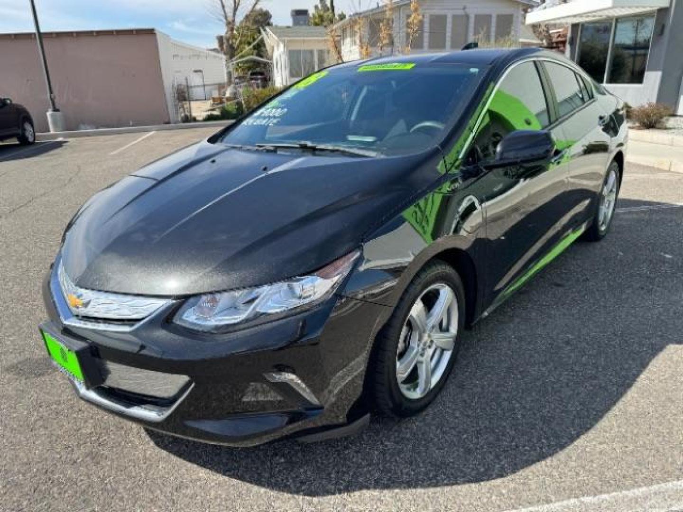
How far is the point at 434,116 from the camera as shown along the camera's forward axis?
9.03 ft

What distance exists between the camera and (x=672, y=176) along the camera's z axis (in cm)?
721

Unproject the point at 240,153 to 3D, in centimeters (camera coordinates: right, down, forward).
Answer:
(-57, -58, 296)

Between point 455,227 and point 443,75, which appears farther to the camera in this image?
point 443,75

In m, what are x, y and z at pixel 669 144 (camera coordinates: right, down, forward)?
(5.72, -1.94, 9.15)

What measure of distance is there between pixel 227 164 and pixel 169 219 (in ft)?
2.10

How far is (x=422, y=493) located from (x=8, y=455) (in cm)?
178

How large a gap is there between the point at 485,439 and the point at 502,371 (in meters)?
0.58

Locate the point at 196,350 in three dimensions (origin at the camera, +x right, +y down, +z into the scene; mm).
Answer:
(-498, 323, 1802)

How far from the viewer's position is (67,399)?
2.65 meters

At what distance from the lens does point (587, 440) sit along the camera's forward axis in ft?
7.46

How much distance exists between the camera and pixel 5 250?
16.5 ft

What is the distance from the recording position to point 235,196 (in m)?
2.35

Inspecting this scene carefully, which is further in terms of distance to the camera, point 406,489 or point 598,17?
point 598,17

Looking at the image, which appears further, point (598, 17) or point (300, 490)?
point (598, 17)

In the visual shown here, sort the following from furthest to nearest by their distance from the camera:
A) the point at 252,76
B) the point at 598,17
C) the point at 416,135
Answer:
the point at 252,76, the point at 598,17, the point at 416,135

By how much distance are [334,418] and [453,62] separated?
2218mm

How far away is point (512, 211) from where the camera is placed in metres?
2.83

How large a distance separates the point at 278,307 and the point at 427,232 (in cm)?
76

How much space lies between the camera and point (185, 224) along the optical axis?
7.13ft

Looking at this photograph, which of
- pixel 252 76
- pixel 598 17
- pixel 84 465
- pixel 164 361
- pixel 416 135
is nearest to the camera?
pixel 164 361

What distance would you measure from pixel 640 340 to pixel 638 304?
534 mm

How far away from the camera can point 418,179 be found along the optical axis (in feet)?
7.55
